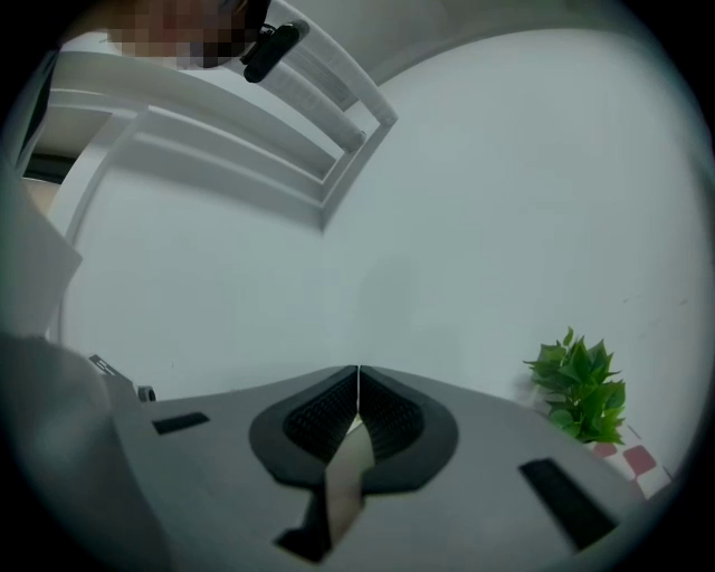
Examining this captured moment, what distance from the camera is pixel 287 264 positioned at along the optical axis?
24.55 inches

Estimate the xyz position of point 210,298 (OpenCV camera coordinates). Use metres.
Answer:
(-0.440, 0.045, 0.398)

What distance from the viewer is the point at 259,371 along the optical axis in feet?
1.50

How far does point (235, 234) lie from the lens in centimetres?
48.2

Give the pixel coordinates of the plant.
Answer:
[581,392]

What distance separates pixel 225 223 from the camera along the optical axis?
0.46 meters

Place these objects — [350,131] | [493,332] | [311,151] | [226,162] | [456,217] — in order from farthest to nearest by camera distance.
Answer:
[311,151] → [350,131] → [226,162] → [456,217] → [493,332]

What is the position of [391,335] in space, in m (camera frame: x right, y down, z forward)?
(0.097, 0.165, 0.513)

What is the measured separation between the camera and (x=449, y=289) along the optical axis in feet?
1.38

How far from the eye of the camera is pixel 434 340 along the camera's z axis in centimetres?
43.2

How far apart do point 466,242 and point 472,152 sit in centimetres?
30.7

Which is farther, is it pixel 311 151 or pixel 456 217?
pixel 311 151

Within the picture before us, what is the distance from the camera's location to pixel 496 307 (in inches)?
13.50

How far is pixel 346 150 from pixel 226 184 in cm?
58.7

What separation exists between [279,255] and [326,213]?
327mm

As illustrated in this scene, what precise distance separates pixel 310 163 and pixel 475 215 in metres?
0.84

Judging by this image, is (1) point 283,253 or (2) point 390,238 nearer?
(2) point 390,238

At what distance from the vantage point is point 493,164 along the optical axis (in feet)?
1.15
